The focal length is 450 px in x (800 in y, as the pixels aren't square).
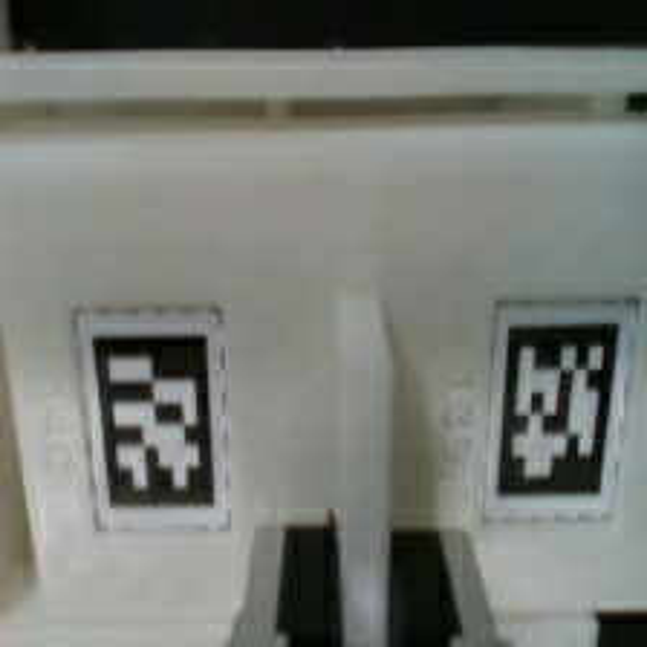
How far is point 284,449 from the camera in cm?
11.4

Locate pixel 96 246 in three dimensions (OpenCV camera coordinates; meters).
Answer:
(-0.053, -0.009, 0.104)

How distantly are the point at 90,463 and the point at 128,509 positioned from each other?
0.011m

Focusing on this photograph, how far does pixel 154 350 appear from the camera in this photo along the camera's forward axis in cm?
10.9

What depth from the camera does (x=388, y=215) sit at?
10.5 cm

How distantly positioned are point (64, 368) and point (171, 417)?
0.084 ft

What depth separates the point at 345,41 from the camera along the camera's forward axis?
12.8cm

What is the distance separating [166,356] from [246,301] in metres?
0.021

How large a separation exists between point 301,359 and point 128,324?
0.041m

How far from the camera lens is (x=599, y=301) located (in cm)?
11.0

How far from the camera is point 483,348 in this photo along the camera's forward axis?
111 millimetres

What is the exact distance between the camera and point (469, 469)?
117 millimetres

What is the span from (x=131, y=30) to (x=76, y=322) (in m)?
0.048

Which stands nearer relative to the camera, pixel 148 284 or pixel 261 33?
pixel 148 284

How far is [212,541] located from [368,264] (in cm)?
5.7

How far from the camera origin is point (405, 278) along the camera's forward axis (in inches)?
4.22

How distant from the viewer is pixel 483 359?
0.366ft

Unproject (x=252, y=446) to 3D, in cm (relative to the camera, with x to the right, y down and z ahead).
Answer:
(-1.9, 1.8, 11.4)

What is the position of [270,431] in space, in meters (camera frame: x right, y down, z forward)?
(-0.014, 0.016, 0.113)
